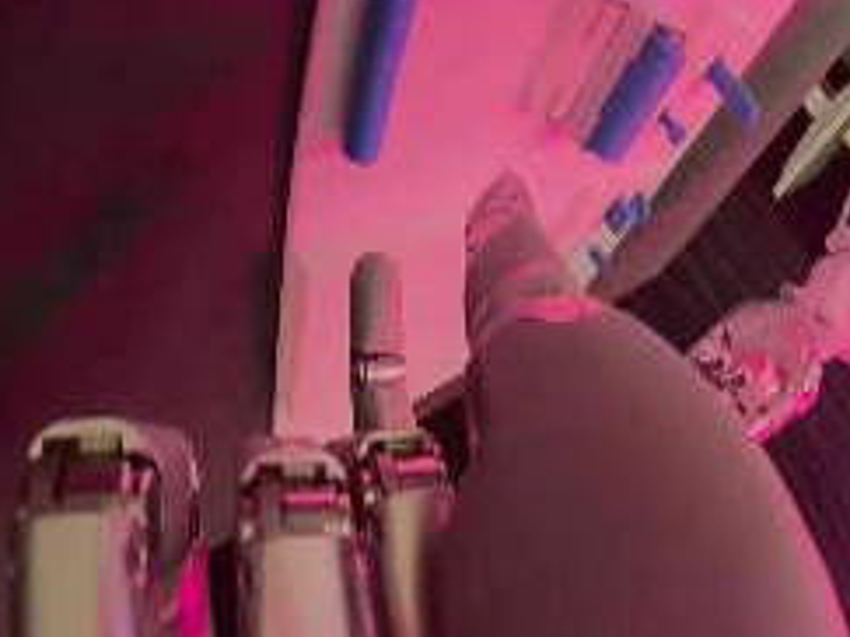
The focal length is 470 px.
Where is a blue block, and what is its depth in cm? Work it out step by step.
Position in the image: (638, 92)
Opposite edges: (595, 155), (677, 33)
Span in the image = sqrt((677 - 595)^2 + (155 - 33)^2) = 147 px
Real span ≈ 6.4 cm
Depth = focal length * real span / span in the image = 470 * 6.4 / 147 = 20.5 cm
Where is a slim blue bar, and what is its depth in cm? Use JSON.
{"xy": [376, 64], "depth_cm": 12.0}
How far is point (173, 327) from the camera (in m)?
0.16
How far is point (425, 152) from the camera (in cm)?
18.4
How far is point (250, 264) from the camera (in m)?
0.17
